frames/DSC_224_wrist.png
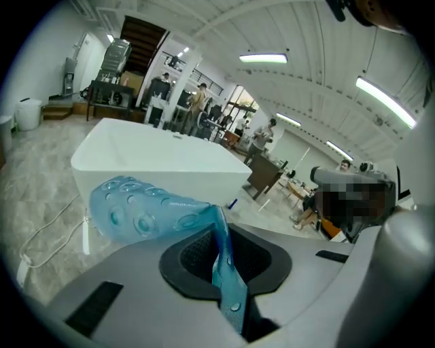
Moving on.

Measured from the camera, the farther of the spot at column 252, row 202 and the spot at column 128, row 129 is the spot at column 252, row 202.
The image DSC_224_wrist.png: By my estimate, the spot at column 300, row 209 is 9.4 ft from the camera.
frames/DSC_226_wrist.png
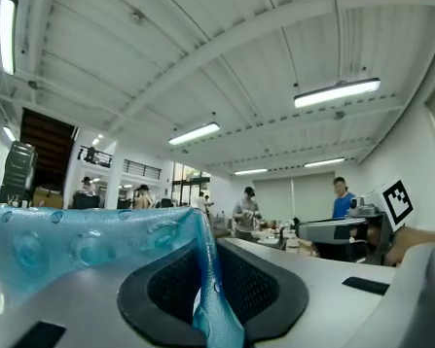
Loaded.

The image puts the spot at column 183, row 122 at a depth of 9.1 ft.
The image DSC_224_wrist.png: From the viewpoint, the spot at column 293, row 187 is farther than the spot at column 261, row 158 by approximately 2.8 ft.
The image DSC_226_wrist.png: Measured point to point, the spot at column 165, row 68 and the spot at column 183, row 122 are 4.1 ft apart.
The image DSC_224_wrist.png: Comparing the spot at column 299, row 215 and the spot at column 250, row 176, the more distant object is the spot at column 299, row 215.
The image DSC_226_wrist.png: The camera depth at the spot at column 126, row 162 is 19.5 ft.
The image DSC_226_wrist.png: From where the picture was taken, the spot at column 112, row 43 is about 3.5 ft away.
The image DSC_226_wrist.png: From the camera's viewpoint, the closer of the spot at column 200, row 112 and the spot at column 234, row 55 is the spot at column 234, row 55.
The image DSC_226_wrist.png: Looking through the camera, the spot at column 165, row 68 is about 5.1 ft away.
